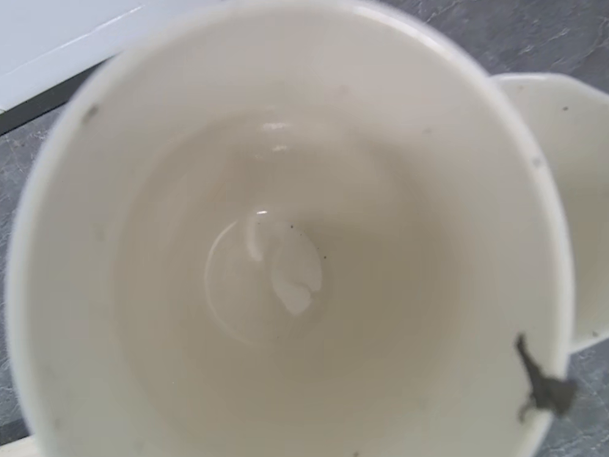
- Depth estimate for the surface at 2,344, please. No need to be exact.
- about 28 centimetres
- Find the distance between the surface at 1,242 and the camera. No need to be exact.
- about 30 centimetres
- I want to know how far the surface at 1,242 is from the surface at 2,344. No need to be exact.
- about 7 centimetres
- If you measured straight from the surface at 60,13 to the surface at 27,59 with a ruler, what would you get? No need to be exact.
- about 5 centimetres
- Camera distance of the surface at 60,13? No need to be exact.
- about 32 centimetres
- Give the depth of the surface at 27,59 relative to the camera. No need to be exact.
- about 34 centimetres
